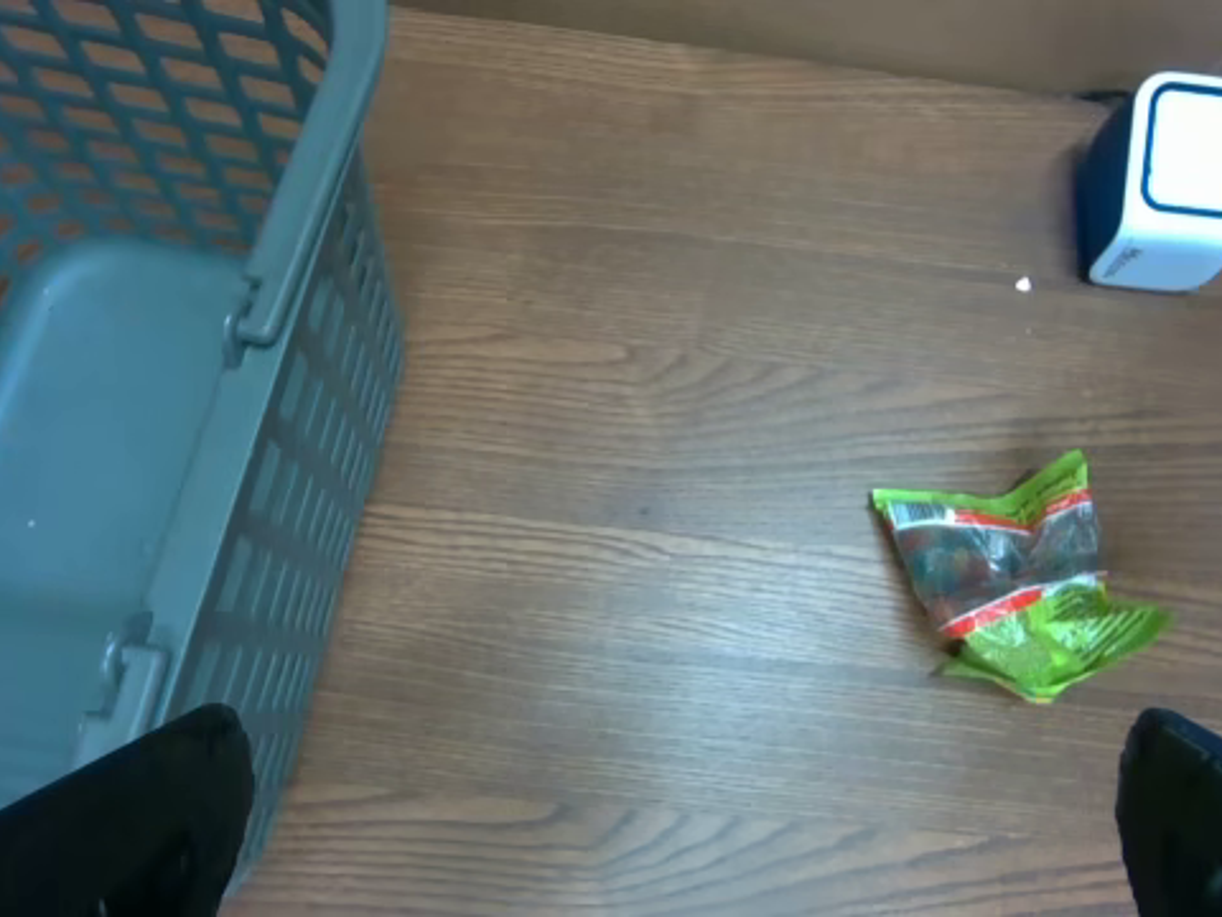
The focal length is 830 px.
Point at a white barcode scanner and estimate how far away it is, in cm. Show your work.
Location: (1169, 164)
Endpoints: (1154, 288), (1177, 73)
Size in pixels = √((1177 - 1154)² + (288 - 73)²) = 216 px
True size ≈ 14.1 cm
Distance = focal length × true size / size in pixels = 830 × 14.1 / 216 = 54.2 cm
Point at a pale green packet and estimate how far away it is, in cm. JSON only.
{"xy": [1001, 551], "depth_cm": 51.9}
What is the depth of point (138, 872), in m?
0.077
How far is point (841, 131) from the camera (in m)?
0.618
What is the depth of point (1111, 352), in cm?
58.5
